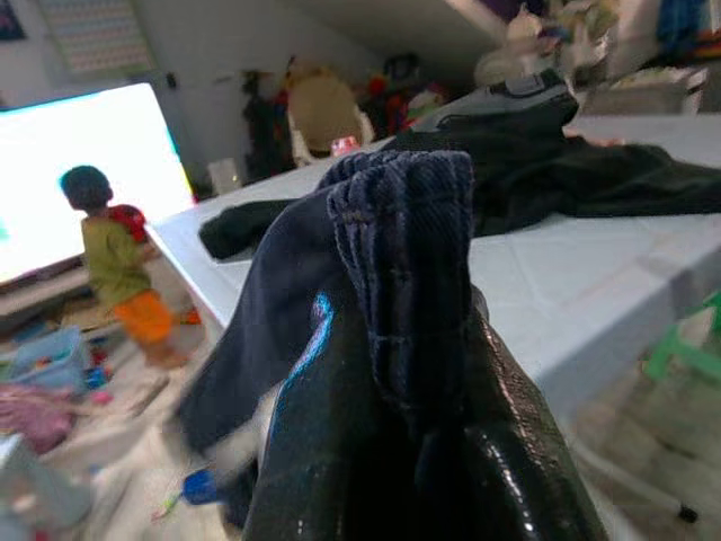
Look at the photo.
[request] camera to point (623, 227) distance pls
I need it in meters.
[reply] 0.405 m.
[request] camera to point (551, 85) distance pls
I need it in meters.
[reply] 0.543 m.
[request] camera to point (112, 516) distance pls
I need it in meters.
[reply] 1.048 m.
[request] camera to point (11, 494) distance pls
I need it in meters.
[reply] 0.894 m.
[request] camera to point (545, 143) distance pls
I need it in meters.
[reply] 0.494 m.
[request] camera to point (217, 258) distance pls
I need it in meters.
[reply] 0.560 m.
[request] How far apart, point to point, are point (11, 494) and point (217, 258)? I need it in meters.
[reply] 0.763 m.
